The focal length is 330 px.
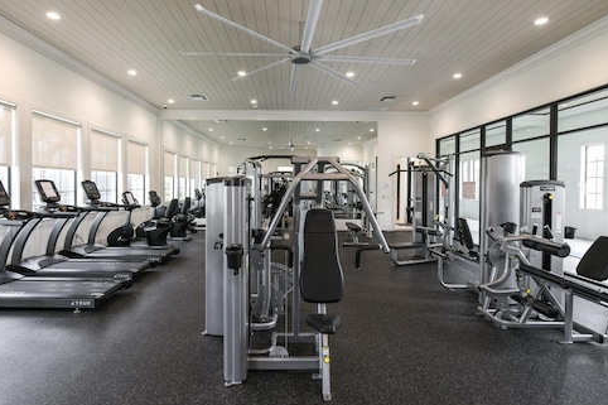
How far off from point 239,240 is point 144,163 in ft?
24.4

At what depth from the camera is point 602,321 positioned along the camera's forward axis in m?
3.68

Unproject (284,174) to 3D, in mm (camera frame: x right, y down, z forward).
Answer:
(-240, -334, 3858)

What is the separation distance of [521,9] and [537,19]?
17.8 inches

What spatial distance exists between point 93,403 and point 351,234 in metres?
6.52

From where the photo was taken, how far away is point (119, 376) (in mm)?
2386

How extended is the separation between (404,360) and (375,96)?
6328 millimetres

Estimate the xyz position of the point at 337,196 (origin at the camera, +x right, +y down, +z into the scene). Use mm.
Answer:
(1254, -278, 12889)

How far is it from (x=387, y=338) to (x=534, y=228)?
2.22 meters

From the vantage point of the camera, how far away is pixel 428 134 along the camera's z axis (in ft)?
31.4

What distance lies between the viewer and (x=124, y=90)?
719cm

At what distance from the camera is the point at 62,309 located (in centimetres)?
350

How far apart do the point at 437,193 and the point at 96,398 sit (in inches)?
246

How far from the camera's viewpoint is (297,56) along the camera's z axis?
12.5ft

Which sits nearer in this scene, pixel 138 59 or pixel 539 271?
pixel 539 271

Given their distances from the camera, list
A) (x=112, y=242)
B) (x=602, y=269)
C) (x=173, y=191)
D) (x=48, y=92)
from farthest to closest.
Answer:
(x=173, y=191) > (x=112, y=242) > (x=48, y=92) > (x=602, y=269)

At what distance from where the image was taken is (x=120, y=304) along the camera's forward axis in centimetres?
374

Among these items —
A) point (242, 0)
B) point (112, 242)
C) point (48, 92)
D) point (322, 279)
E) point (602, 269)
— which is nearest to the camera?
point (322, 279)

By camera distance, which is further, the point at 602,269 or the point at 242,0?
the point at 242,0

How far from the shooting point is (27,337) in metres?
2.89

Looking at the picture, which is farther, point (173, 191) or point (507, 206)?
point (173, 191)

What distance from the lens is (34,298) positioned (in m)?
3.44

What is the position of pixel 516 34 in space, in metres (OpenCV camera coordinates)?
(2.92, -2.33, 4.62)
